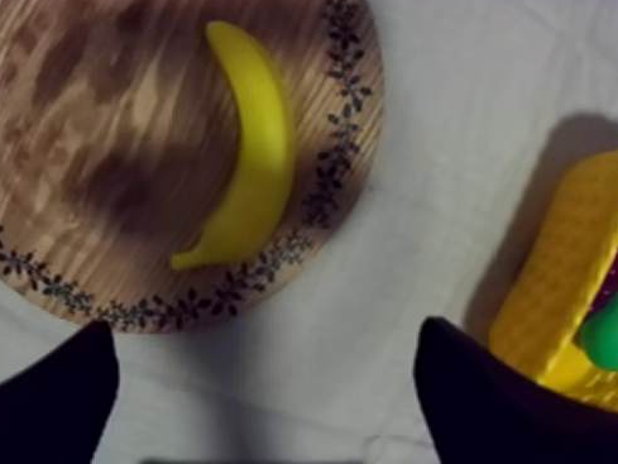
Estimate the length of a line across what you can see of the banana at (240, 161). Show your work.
True size ~ 12.6 cm
Opposite edges: (225, 263), (259, 43)
Size in pixels = sqrt((259 - 225)**2 + (263 - 43)**2) = 223 px
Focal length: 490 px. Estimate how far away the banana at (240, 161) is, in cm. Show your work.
Depth = focal length * true size / size in pixels = 490 * 12.6 / 223 = 27.7 cm
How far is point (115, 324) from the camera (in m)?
0.300
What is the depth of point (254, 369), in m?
0.326
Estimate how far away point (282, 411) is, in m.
0.335
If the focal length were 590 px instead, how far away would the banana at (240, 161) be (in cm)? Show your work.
Depth = focal length * true size / size in pixels = 590 * 12.6 / 223 = 33.3 cm
